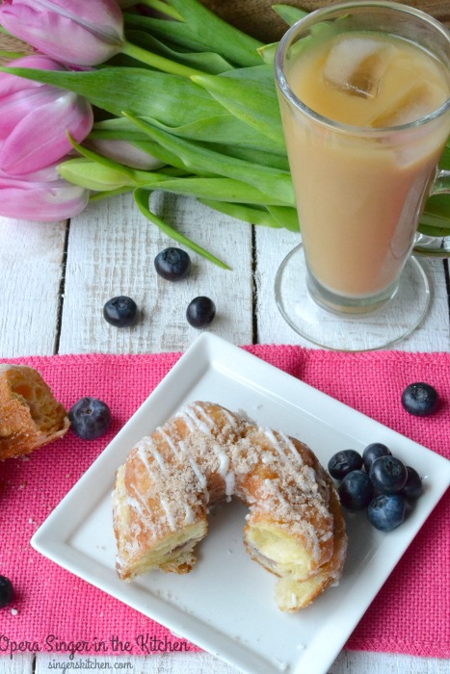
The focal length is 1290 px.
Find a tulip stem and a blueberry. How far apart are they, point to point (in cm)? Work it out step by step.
Tulip stem: at (158, 61), depth ≈ 58.3 cm
Blueberry: at (90, 418), depth ≈ 54.1 cm
Gap in the image plane ≈ 16.1 cm
Depth gap = 58.3 − 54.1 = 4.2 cm
Total distance = √(gap in the image plane² + depth gap²) = √(16.1² + 4.2²) = 16.6 cm
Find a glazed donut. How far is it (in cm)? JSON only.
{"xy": [221, 473], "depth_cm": 49.8}
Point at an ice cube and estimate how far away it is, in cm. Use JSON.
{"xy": [357, 64], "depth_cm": 49.8}
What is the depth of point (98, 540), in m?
0.51
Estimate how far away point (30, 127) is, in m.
0.58
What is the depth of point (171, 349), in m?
0.58
